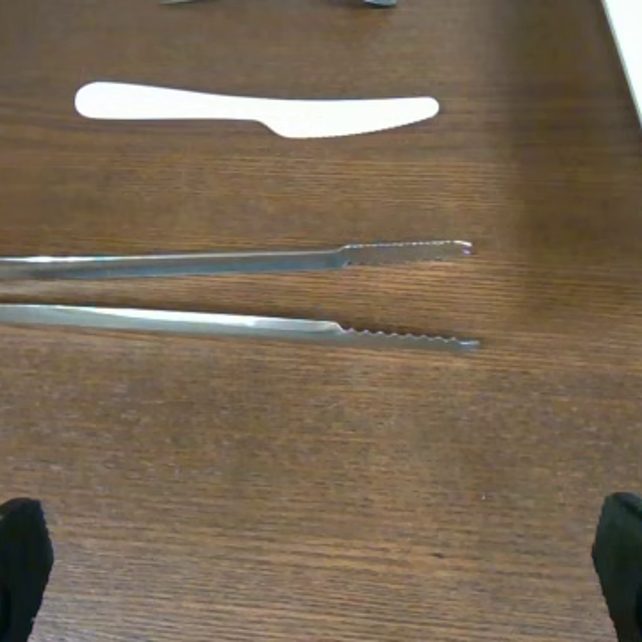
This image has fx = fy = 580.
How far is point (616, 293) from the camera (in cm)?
21.2
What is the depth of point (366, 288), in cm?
22.4
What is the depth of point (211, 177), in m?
0.257
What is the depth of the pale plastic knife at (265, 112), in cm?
28.7
